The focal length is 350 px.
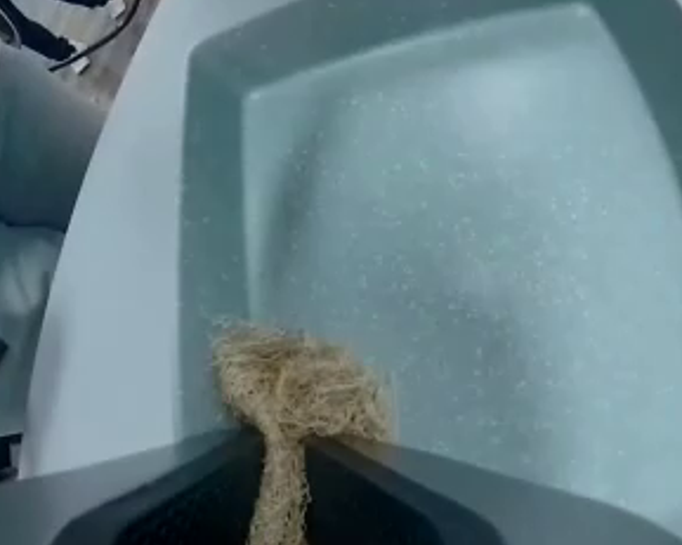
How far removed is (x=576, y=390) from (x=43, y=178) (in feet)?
1.290

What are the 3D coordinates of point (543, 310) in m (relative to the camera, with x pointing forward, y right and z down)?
(0.099, 0.059, 0.011)

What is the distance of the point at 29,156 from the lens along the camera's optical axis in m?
0.235

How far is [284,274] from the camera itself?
126 millimetres

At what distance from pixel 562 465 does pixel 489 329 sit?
0.045 metres

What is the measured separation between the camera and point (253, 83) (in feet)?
0.449

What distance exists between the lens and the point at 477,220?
11.0 centimetres

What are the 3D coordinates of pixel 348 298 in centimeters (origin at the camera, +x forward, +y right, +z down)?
(11.8, 0.2, 0.9)

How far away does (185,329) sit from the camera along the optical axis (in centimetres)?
9.9

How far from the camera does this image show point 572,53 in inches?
4.18

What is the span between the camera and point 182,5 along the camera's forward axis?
181 mm

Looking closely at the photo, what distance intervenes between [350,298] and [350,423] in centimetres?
4.1

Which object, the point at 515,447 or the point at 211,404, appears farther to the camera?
the point at 211,404

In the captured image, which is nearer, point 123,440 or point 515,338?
point 515,338

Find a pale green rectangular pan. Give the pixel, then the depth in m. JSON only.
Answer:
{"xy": [501, 208], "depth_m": 0.108}

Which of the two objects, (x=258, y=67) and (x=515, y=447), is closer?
(x=515, y=447)

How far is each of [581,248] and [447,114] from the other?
0.202ft

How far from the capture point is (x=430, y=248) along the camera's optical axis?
0.113 meters
